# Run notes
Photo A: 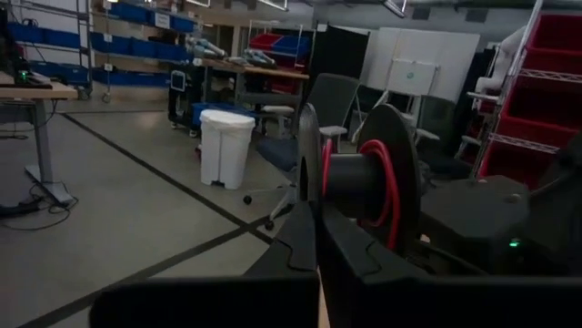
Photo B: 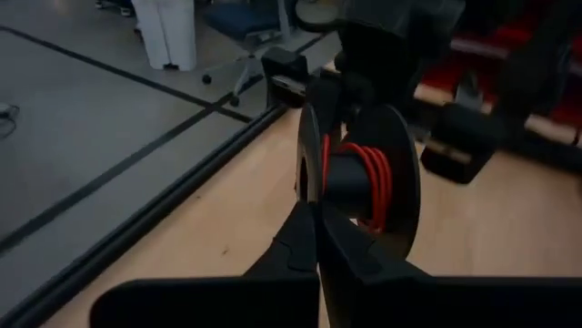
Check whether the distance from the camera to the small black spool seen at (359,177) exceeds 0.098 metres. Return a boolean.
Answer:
true
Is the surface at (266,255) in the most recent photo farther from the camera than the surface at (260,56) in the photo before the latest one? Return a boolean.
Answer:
false
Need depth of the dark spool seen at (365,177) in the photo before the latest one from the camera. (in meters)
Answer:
about 0.13 metres
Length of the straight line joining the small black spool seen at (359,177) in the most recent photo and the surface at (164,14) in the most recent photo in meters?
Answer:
about 2.42 metres
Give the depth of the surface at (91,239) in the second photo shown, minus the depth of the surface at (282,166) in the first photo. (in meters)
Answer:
-0.82 metres
